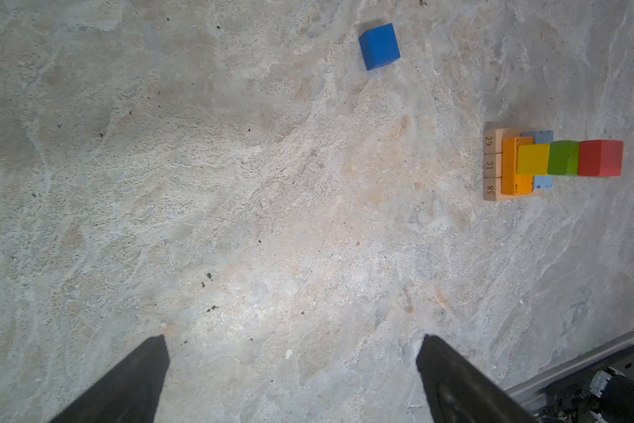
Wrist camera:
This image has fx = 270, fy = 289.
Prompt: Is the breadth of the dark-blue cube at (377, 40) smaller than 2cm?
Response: no

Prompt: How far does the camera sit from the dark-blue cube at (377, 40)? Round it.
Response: Roughly 25cm.

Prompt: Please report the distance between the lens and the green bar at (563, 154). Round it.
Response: Around 26cm.

